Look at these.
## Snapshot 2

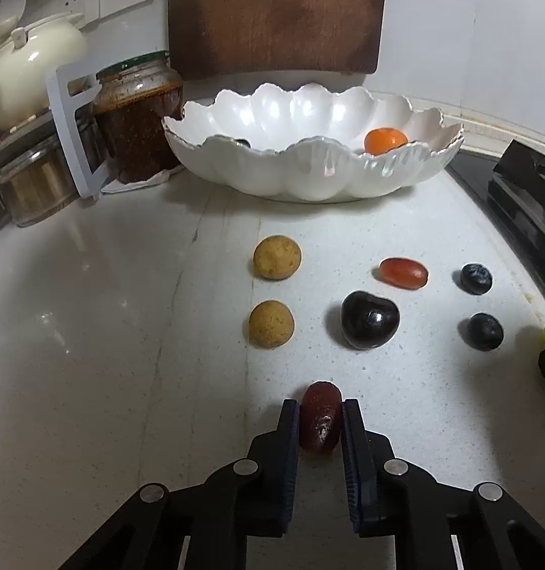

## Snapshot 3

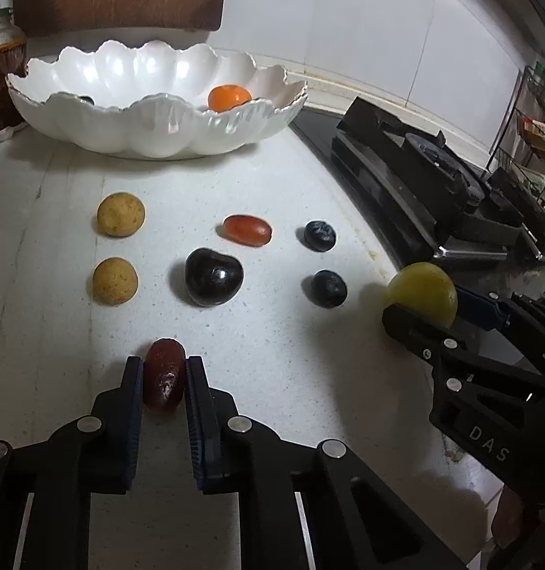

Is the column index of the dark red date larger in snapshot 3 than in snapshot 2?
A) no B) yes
A)

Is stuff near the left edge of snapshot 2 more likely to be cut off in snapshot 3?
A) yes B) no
A)

